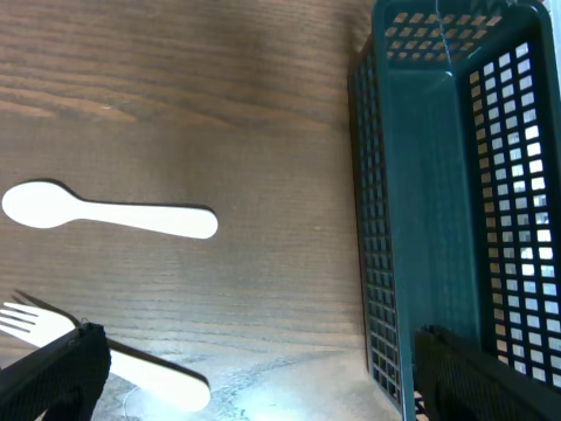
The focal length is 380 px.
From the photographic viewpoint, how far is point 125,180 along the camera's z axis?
0.289 m

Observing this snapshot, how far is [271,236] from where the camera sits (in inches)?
12.10

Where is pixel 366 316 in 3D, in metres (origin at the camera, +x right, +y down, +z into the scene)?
(0.068, 0.084, 0.306)

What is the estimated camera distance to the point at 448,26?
28.4 cm

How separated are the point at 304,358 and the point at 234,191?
0.474 feet

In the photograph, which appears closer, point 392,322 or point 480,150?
point 392,322

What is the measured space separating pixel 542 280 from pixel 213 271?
0.236 m

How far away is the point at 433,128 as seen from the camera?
33.9 centimetres

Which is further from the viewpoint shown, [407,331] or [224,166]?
[224,166]

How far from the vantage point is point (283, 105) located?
319 mm

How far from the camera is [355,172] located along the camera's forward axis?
31.7 cm

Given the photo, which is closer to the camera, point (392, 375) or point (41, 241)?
point (392, 375)

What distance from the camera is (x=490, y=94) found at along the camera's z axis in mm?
312

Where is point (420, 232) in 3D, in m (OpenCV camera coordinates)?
(0.117, 0.018, 0.328)

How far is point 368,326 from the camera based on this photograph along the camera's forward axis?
29.9 centimetres

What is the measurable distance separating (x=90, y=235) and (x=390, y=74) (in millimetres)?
283

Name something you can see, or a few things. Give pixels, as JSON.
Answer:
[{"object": "dark green basket", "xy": [407, 235]}]

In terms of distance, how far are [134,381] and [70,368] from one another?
0.226m
